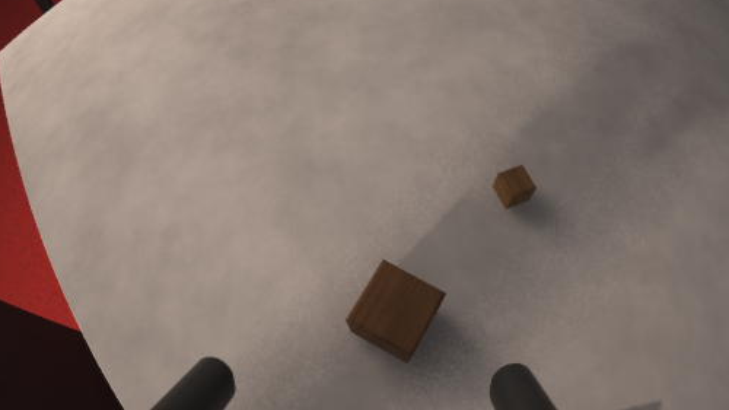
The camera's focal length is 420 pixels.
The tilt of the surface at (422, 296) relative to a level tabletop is 0 degrees.
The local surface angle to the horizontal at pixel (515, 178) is 0 degrees.
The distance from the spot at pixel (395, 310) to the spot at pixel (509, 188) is 10.3 cm.
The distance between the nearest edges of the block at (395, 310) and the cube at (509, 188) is 7.6 cm.
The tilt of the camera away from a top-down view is 27 degrees.
